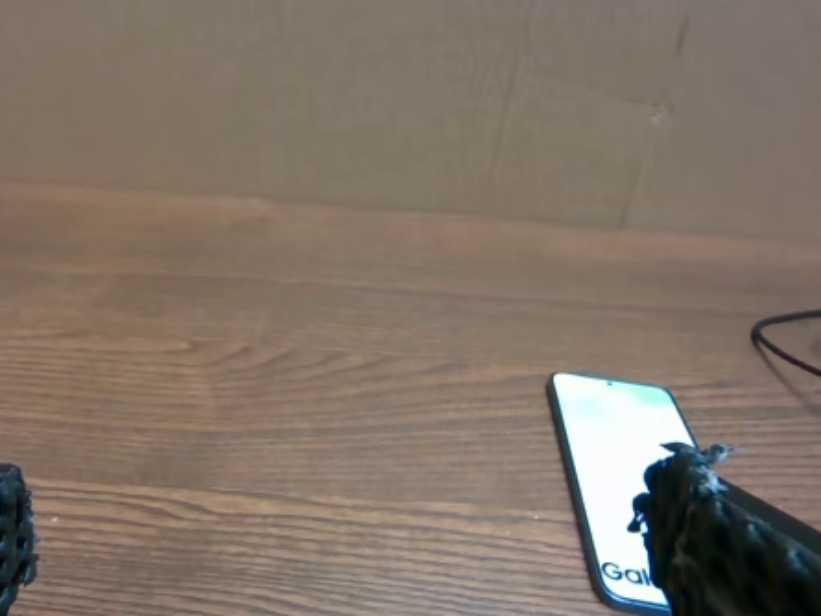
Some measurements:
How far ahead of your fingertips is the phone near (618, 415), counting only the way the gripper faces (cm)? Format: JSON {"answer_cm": 21.5}
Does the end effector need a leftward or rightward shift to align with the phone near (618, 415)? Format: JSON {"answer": "right"}
